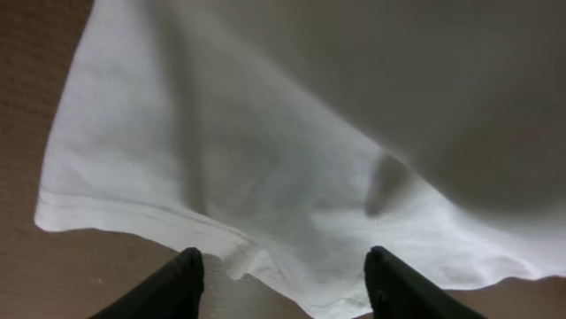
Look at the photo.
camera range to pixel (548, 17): 0.076 m.
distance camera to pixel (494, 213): 0.122 m.
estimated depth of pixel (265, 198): 0.112 m.
